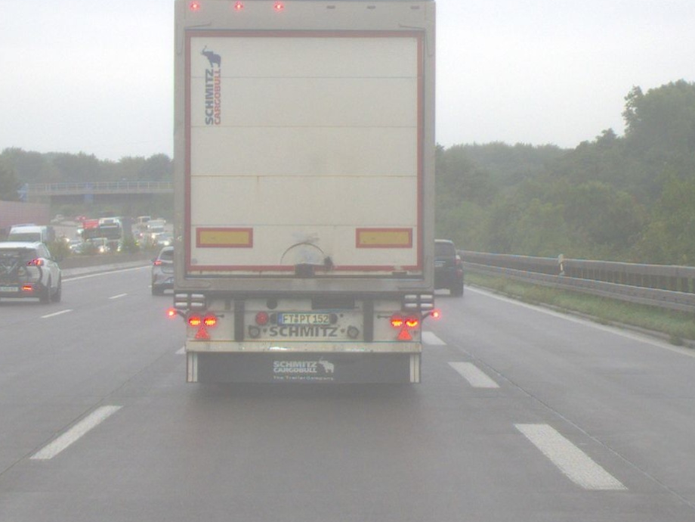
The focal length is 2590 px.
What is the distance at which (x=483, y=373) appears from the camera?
3058 centimetres

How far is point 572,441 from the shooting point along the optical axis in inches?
791

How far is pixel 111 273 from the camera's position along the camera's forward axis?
24637 millimetres

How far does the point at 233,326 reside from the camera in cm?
2472

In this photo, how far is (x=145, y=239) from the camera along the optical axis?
24.6 m

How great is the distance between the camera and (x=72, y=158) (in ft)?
80.0

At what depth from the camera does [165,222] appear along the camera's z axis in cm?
2465

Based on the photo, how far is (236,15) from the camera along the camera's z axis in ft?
80.9

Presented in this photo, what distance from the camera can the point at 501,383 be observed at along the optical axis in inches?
1107
